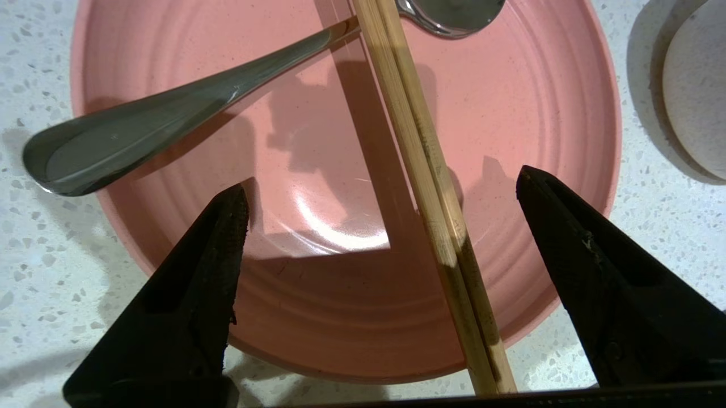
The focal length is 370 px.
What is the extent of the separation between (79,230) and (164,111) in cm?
6.0

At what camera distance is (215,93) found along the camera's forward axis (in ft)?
0.394

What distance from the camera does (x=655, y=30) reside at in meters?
0.199

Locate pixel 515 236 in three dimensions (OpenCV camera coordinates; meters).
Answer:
(0.066, 0.012, 0.156)

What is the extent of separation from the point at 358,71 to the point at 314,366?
114 mm

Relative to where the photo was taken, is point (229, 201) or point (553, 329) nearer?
point (229, 201)

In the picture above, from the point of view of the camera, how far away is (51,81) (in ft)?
0.438

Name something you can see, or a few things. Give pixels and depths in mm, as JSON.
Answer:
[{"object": "wooden chopsticks", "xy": [431, 186], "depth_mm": 120}, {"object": "cream-white bowl", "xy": [697, 84], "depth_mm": 177}, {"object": "silver spoon", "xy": [171, 119], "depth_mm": 112}, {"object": "pale-pink oval plate", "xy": [318, 305], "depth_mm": 138}]

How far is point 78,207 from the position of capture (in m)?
0.132

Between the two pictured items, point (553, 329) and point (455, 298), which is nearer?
point (455, 298)

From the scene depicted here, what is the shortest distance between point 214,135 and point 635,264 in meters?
0.131

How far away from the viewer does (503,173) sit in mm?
162

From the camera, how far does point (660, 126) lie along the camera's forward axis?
7.72 inches

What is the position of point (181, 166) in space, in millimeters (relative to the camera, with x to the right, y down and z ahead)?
(-64, -15, 130)

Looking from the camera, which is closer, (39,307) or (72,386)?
(72,386)

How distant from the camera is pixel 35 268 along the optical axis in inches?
5.05

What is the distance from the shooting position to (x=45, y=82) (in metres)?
0.133

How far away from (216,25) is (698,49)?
220 mm
